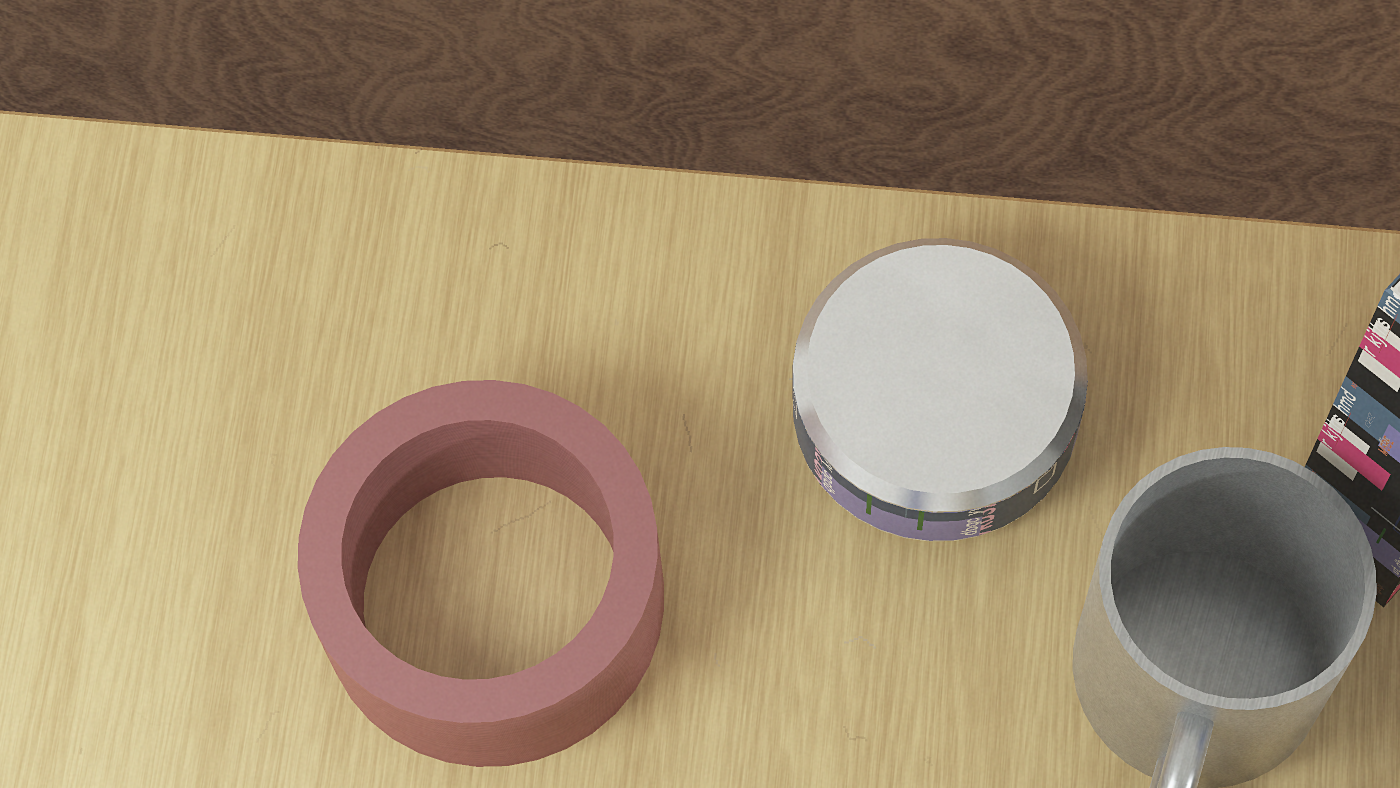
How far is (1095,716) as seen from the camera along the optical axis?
0.87 metres

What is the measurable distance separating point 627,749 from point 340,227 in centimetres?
18.8

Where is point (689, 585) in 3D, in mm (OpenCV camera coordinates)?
(-3, 56, 903)

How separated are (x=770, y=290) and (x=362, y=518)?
14.6 cm

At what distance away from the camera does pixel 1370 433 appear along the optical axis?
2.658ft

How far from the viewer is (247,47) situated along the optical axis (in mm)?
1360

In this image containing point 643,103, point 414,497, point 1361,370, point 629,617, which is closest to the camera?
point 1361,370

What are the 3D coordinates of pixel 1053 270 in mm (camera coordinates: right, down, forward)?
(107, -37, 936)

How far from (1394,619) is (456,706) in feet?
0.90

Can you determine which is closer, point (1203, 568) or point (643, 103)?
point (1203, 568)

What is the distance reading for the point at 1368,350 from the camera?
30.47 inches

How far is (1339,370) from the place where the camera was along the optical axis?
921 millimetres

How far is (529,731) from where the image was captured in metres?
0.86

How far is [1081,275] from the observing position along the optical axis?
3.067 ft

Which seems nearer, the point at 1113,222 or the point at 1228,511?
the point at 1228,511

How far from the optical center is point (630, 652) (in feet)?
2.82

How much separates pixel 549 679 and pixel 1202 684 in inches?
7.45

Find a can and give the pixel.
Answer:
(938, 389)
